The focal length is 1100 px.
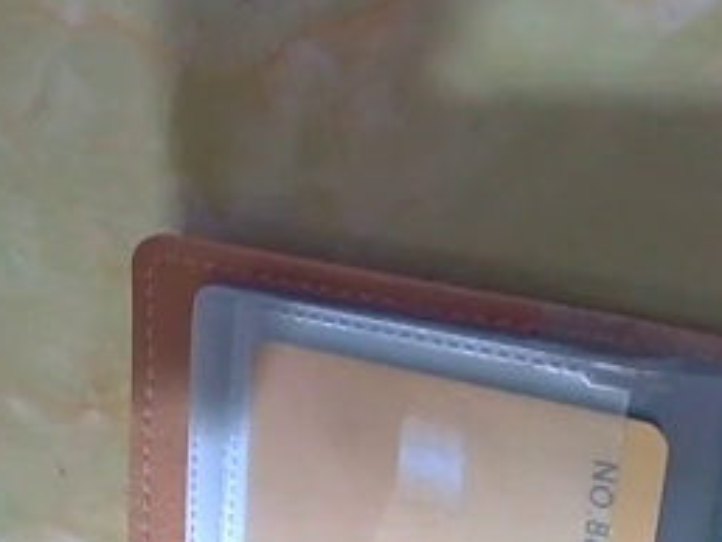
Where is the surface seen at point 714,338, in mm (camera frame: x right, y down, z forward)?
(41, 8, 124)

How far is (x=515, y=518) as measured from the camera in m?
0.125

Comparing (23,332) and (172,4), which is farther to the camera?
(23,332)

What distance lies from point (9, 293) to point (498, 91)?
0.088m

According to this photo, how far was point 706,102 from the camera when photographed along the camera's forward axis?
12.1 centimetres

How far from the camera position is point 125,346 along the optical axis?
6.55 inches

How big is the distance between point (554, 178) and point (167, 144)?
0.188ft

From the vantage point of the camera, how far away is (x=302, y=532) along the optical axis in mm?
142

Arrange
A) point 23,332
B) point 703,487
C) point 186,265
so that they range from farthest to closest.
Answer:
point 23,332
point 186,265
point 703,487

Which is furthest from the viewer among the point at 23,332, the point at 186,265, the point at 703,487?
the point at 23,332

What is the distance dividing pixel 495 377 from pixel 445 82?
0.037 m

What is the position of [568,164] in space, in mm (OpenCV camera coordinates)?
(25, -12, 129)

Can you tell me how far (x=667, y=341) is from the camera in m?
0.126

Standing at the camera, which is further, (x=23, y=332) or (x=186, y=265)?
(x=23, y=332)

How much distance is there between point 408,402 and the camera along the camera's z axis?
0.131m

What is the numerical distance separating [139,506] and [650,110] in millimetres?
97

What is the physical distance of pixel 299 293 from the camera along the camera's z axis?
0.467 ft

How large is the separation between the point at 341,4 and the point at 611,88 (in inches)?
1.45

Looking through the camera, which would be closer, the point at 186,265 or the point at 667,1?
the point at 667,1

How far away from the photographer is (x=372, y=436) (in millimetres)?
134

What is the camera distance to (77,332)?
0.171 m

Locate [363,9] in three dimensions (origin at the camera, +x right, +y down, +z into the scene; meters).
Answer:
(0.001, -0.032, 0.140)

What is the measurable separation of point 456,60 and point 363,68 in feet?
0.042
